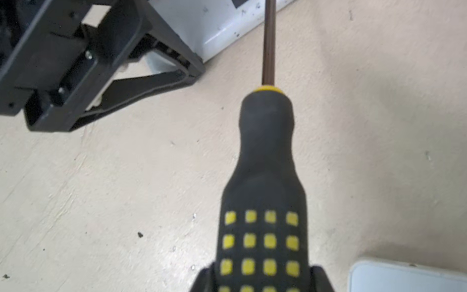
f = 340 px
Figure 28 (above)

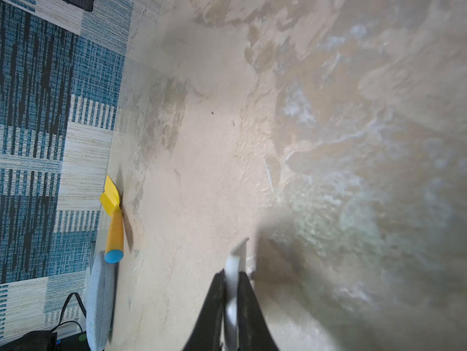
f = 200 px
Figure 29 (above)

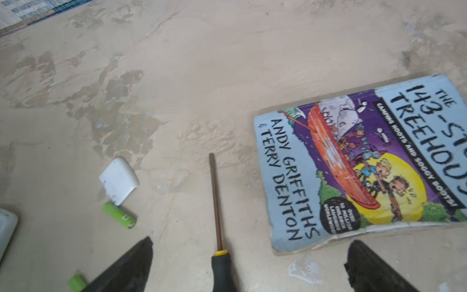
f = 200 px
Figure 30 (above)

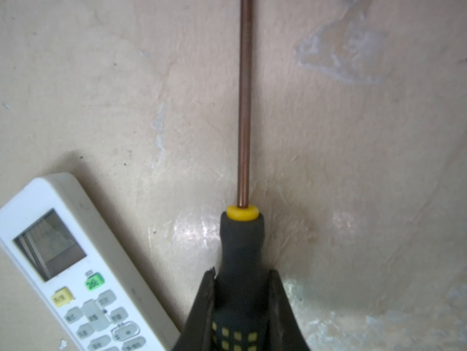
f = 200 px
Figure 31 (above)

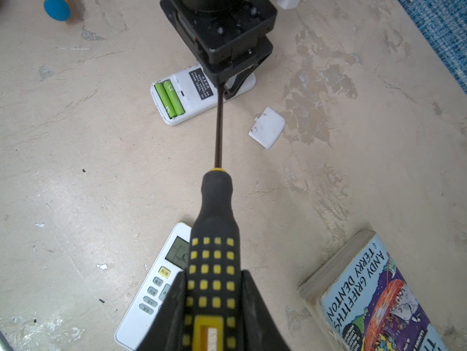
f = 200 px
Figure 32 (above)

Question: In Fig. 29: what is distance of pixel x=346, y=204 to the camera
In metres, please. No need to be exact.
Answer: 0.09 m.

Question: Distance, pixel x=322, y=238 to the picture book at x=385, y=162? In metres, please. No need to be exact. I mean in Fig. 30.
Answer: 0.08 m

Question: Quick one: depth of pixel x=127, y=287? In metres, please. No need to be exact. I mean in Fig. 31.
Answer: Somewhere near 0.10 m.

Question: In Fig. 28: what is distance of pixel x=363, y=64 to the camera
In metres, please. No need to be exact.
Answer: Close to 0.17 m.

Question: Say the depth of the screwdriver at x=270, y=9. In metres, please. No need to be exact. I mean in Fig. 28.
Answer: 0.13 m, roughly.

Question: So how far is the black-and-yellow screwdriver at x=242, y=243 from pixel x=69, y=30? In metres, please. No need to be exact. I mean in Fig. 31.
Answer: That's roughly 0.12 m.

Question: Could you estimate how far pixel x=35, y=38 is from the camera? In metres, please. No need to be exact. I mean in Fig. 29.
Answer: The camera is 0.46 m from pixel x=35, y=38.

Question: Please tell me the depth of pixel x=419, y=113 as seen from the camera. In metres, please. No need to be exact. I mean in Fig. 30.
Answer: The depth is 0.17 m.

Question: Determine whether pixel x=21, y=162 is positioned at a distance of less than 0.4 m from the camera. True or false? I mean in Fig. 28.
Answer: True

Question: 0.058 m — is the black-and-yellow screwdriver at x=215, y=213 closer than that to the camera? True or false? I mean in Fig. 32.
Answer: False

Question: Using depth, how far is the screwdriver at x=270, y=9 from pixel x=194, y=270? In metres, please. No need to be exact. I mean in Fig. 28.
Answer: That's roughly 0.14 m.

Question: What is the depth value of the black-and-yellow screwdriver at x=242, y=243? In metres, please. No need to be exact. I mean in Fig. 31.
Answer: I'd say 0.08 m.

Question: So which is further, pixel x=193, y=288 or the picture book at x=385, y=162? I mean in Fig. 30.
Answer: Pixel x=193, y=288 is the more distant one.

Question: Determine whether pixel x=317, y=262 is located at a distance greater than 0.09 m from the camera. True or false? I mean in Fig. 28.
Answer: True

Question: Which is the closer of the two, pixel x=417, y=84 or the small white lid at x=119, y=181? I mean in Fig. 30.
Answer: Pixel x=417, y=84 sits closer.

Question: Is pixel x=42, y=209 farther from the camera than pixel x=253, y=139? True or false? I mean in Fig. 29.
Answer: True

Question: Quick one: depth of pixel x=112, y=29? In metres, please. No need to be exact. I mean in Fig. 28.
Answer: Close to 0.13 m.

